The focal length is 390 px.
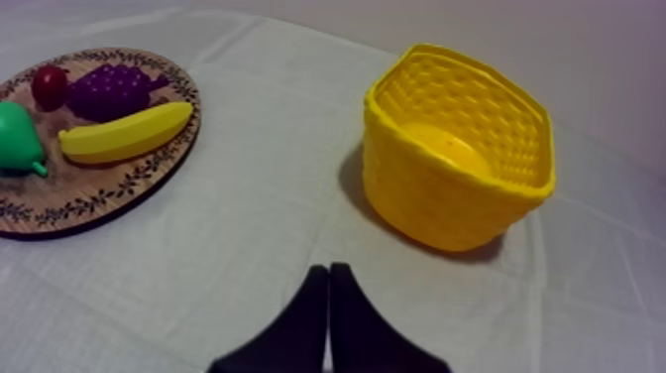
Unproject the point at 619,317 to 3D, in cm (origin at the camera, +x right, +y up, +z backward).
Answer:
(31.9, -15.0, -34.4)

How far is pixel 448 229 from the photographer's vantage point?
31.4cm

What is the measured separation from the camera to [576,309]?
0.34m

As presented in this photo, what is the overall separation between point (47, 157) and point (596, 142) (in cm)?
81.7

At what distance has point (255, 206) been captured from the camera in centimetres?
32.8

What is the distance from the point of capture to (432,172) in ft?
0.90

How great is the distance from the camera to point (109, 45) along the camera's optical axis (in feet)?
1.46

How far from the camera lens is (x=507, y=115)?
42.6 centimetres

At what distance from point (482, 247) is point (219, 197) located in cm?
25.4

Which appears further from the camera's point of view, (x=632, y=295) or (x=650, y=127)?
(x=650, y=127)

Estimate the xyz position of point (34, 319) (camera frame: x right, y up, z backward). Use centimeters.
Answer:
(-22.1, -9.4, -19.8)

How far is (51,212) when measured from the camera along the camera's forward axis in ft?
0.83

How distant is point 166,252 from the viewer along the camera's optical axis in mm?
273

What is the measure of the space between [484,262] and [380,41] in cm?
40.4

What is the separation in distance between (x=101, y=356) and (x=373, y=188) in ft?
0.84

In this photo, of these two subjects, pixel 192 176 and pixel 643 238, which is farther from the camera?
pixel 643 238

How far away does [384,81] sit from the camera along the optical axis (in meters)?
0.34

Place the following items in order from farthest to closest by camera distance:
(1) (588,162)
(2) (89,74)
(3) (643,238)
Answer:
(1) (588,162)
(3) (643,238)
(2) (89,74)

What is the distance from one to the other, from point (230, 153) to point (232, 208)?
6.9cm

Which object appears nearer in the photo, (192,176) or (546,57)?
(192,176)

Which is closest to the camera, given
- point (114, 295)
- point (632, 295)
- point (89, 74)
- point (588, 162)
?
point (114, 295)

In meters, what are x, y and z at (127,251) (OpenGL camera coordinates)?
(-0.167, -0.049, -0.261)

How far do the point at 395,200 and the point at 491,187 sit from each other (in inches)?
3.32
